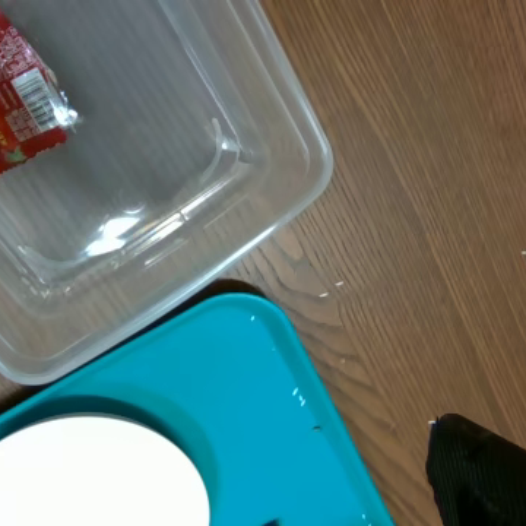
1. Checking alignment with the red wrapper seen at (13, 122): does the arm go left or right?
Left!
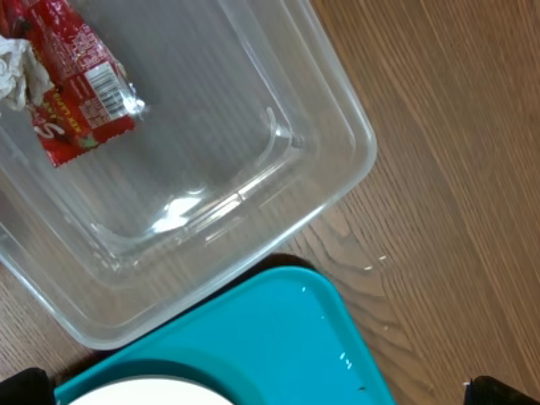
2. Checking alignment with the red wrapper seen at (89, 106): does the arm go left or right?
Left!
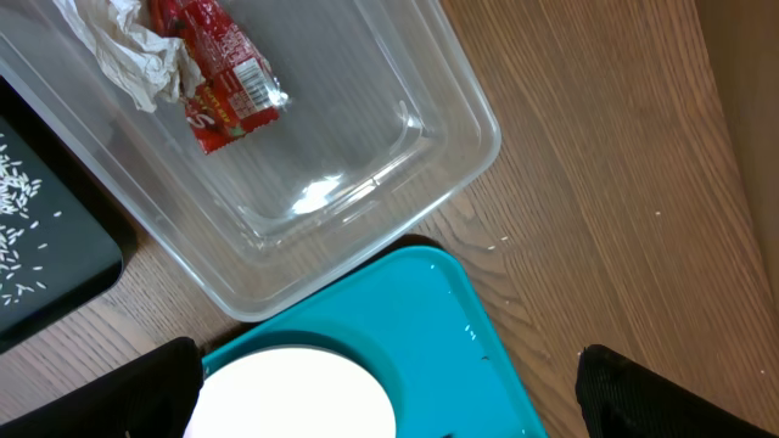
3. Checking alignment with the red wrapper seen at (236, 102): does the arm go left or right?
Left!
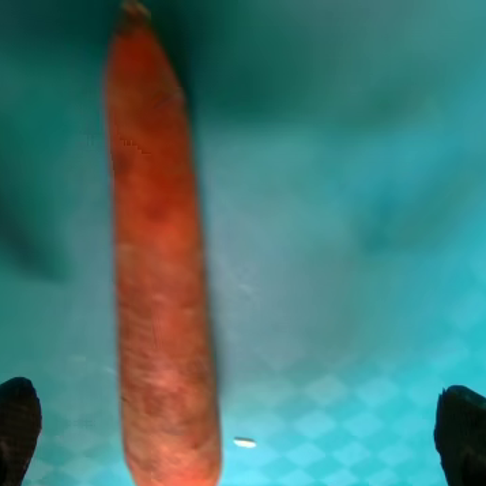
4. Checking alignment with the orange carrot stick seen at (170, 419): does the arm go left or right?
Left!
